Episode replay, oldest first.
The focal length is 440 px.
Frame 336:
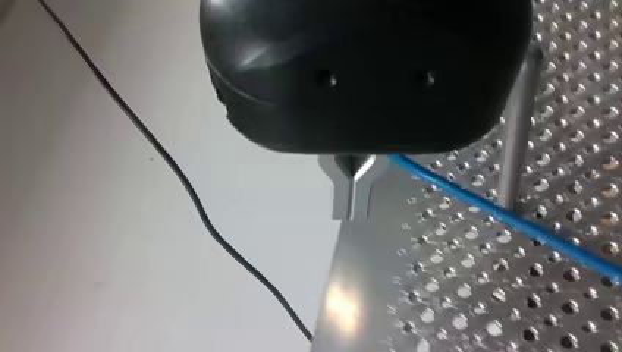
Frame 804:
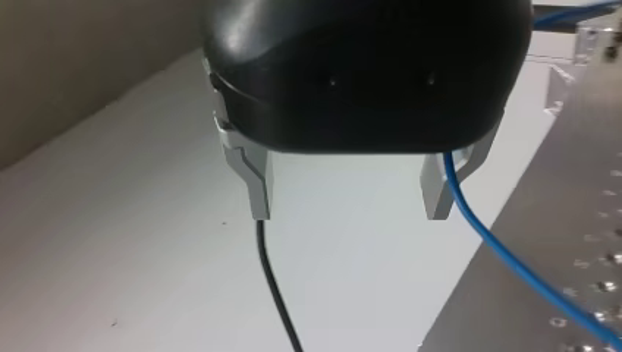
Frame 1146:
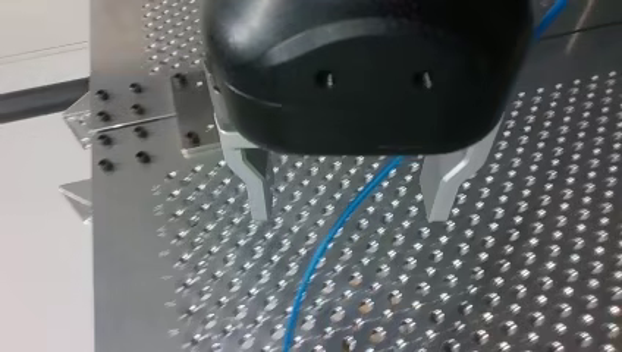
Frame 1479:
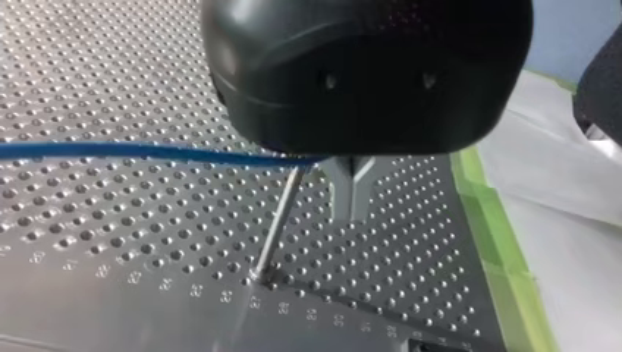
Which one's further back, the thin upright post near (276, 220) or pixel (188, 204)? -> Pixel (188, 204).
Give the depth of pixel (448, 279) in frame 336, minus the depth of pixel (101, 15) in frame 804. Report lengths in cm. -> -163.5 cm.
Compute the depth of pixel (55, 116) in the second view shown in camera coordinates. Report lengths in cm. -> 193.7 cm.
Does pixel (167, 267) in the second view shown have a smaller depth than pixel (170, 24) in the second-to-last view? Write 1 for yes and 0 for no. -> 0
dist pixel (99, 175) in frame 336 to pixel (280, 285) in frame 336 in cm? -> 72.8 cm.
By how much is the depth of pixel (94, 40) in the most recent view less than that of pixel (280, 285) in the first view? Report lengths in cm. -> 30.6 cm.
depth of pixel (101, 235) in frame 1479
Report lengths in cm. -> 30.5 cm.
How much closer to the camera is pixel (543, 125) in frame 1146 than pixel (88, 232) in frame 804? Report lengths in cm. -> 101.6 cm.
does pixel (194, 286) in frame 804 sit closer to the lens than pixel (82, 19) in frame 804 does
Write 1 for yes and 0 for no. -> 1
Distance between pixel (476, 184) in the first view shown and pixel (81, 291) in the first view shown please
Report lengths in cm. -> 105.0 cm.
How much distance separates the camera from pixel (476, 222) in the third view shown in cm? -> 33.0 cm.
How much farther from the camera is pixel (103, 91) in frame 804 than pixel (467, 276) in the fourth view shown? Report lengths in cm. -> 168.0 cm.
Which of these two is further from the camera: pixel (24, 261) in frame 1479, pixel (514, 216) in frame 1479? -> Pixel (514, 216) in frame 1479.
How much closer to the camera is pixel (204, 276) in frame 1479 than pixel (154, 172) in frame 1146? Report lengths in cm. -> 5.8 cm.
